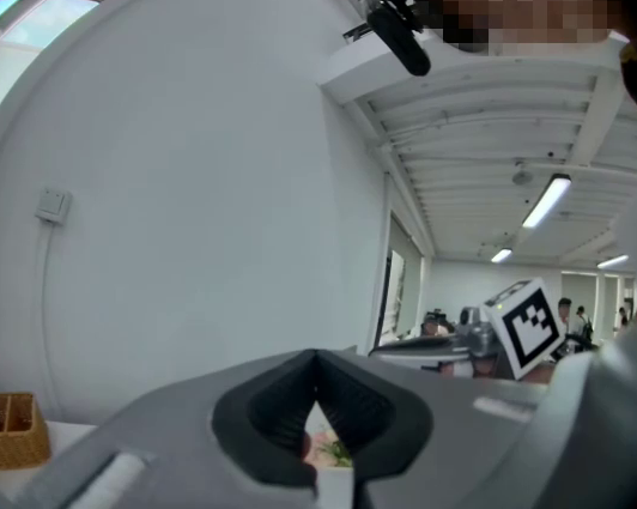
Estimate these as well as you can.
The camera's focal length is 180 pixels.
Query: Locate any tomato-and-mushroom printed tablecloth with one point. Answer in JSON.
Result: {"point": null}
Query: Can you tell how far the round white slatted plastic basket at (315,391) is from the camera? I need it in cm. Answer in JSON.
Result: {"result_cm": null}
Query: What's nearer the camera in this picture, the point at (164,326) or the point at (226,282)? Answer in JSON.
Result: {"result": "point at (164,326)"}
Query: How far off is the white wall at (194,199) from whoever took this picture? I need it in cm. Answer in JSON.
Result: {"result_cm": 48.2}
